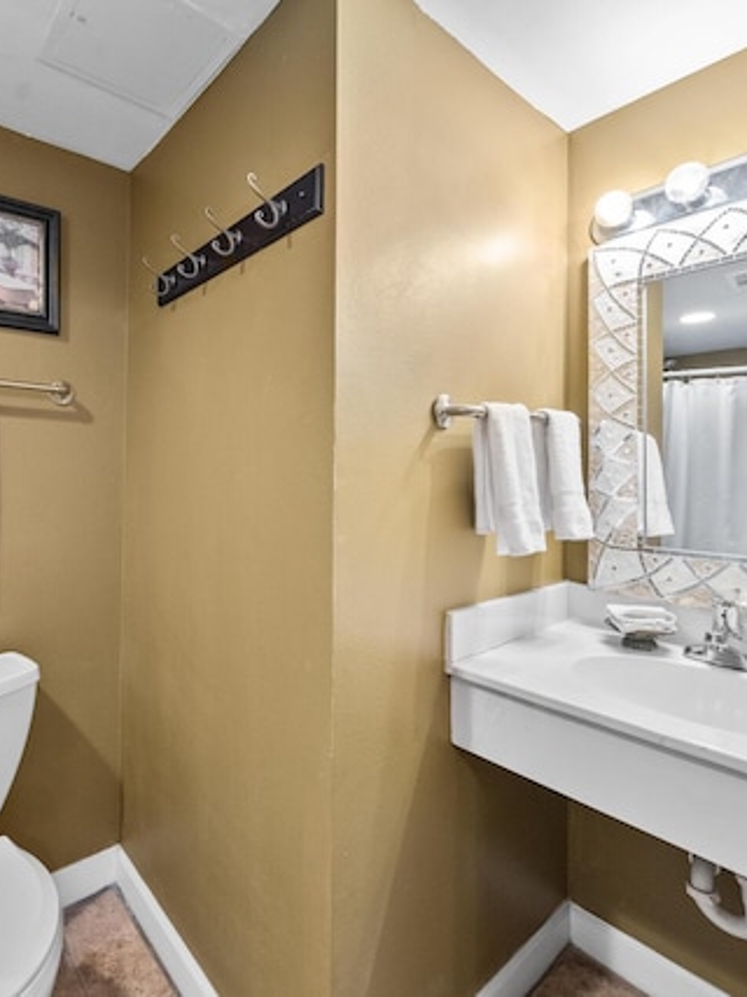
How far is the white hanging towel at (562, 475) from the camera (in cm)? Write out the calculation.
Edges: (553, 409), (570, 541)
True size ≈ 30.9 cm
Size in the image = √((570 − 553)² + (541 − 409)²) = 133 px
Focal length ≈ 540 px
Distance = focal length × true size / size in the image = 540 × 30.9 / 133 = 125.5 cm
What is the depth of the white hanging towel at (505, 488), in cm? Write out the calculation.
Edges: (495, 402), (514, 556)
True size ≈ 33.0 cm
Size in the image = √((514 − 495)² + (556 − 402)²) = 155 px
Distance = focal length × true size / size in the image = 540 × 33.0 / 155 = 115.0 cm
